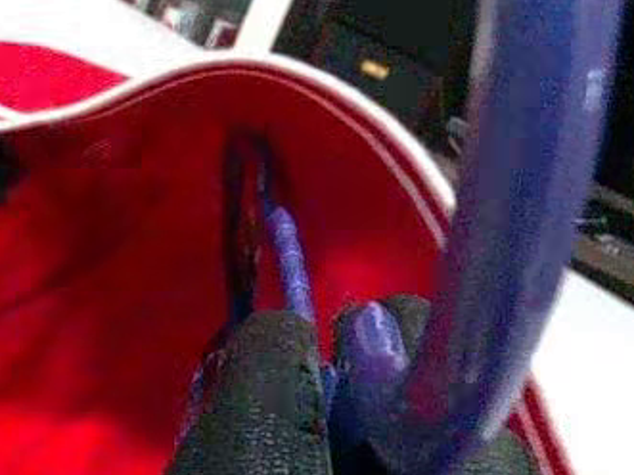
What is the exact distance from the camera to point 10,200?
19.5 centimetres

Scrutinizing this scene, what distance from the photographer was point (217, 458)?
62 mm

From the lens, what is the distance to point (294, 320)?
0.270 feet

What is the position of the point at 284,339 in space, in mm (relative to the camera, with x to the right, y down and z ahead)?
(-3, 10, 77)

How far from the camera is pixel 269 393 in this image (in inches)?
2.68

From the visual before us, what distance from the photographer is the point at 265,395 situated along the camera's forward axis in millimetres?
68

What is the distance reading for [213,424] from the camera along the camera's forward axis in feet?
0.216

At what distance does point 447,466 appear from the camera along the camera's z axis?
0.204 ft

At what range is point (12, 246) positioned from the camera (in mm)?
200

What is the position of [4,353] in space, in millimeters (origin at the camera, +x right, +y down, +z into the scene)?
(-84, 31, 202)

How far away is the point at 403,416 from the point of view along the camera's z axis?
0.062m

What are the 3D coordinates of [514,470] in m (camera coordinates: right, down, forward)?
(0.016, 0.019, 0.064)
